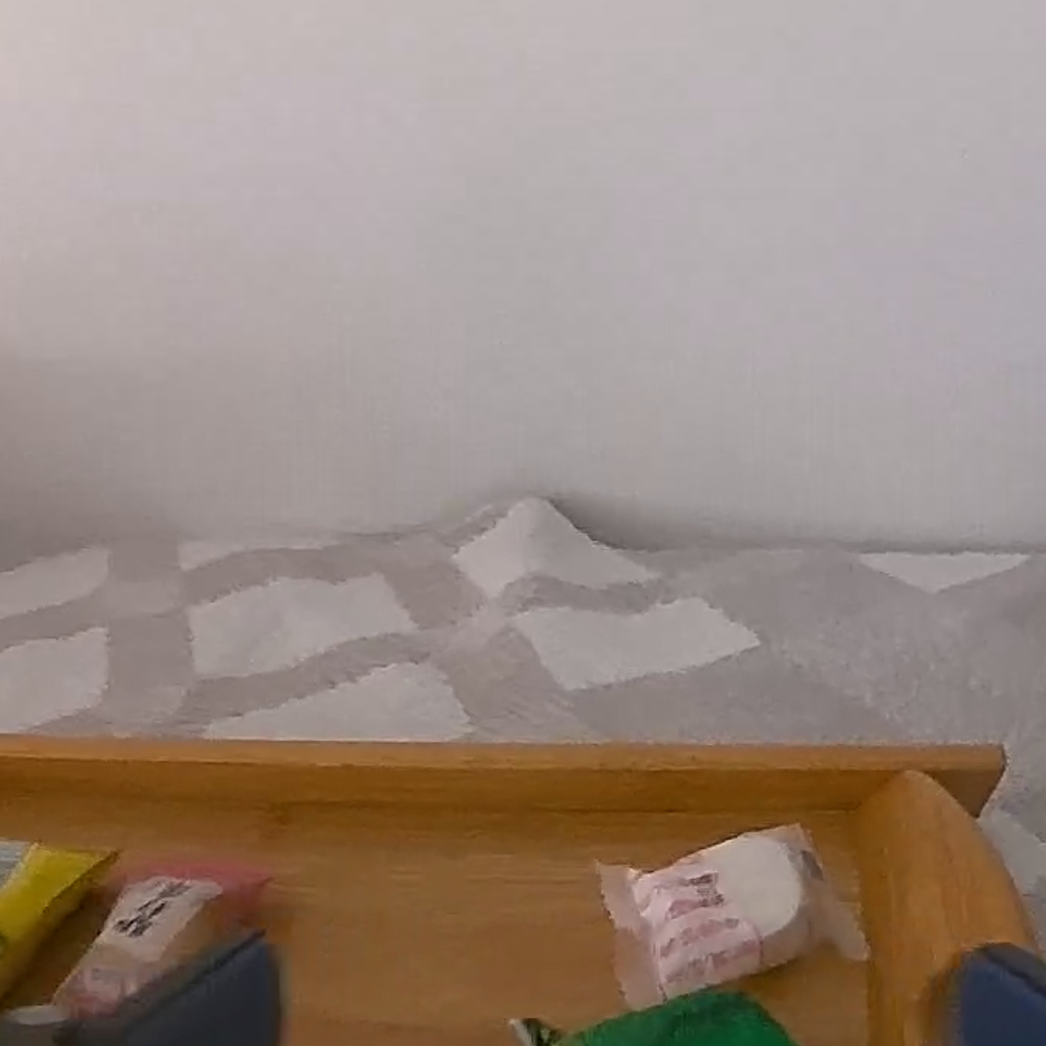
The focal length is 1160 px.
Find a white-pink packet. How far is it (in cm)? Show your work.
Position in the image: (719, 918)
Opposite edges: (618, 938), (832, 887)
Apparent size = sqrt((832 - 618)^2 + (938 - 887)^2) = 220 px
True size ≈ 5.4 cm
Distance from the camera = focal length * true size / apparent size = 1160 * 5.4 / 220 = 28.5 cm
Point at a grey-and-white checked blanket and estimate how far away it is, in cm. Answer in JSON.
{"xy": [329, 642], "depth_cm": 45.5}
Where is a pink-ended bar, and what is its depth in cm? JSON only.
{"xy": [151, 918], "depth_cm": 26.4}
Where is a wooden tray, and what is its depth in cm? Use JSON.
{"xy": [419, 764], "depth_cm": 32.4}
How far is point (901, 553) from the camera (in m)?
0.540
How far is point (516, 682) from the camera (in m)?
0.407
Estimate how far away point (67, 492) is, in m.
0.592
